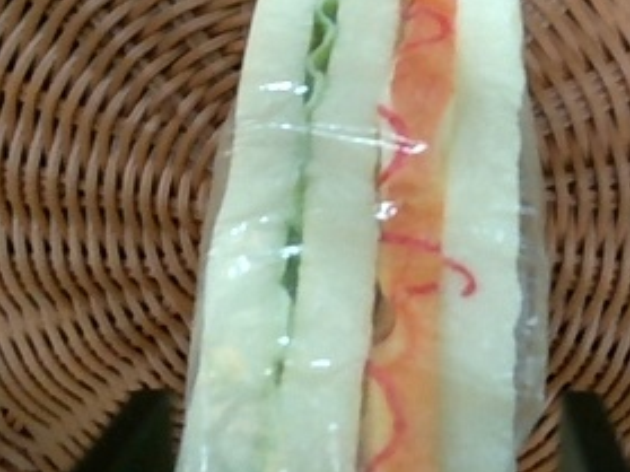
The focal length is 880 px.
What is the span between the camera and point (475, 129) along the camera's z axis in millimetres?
141

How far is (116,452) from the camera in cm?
14.0

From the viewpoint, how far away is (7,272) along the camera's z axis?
0.239m

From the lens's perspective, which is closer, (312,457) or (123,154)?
(312,457)

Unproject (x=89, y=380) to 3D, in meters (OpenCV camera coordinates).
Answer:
(-0.058, 0.037, 0.246)

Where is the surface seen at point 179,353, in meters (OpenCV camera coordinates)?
(-0.035, 0.030, 0.242)

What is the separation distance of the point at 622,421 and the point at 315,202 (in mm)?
130

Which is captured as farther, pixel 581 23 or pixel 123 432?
pixel 581 23

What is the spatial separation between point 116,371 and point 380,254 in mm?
130

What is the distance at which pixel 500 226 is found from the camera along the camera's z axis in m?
0.136

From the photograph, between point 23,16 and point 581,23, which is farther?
point 23,16

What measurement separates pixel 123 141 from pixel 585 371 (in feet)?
0.425

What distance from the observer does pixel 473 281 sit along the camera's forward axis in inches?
5.27

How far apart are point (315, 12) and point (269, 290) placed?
0.052m

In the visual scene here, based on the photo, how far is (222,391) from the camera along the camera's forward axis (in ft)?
0.434

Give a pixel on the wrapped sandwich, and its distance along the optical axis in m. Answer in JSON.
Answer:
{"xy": [375, 292], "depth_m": 0.134}

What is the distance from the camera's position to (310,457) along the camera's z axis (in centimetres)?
12.7

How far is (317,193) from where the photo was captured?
0.141 metres
